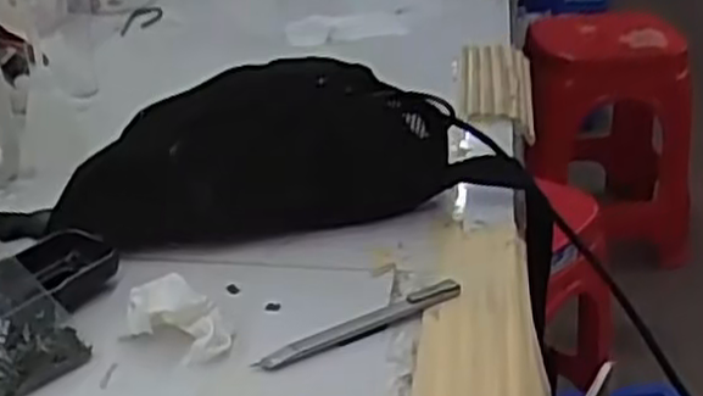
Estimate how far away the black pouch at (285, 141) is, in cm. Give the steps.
Endpoints: (49, 217), (472, 162)
True span ~ 29.6 cm
Apparent span = sqrt((472 - 49)**2 + (217 - 162)**2) = 427 px
Focal length ~ 900 px
Distance from the camera = focal length * true span / apparent span = 900 * 29.6 / 427 = 62.4 cm
